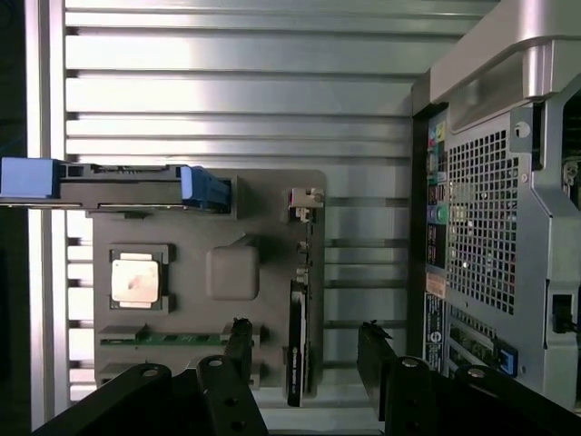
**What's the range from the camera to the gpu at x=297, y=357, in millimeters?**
Approximately 269 millimeters

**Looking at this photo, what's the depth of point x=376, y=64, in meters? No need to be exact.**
Approximately 0.34 meters

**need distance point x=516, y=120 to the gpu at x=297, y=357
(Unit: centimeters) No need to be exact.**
Approximately 21 centimeters

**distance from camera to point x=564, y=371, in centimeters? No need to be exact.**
Approximately 18 centimeters

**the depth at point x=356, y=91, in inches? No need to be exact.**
Approximately 14 inches

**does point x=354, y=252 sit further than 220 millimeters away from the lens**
Yep

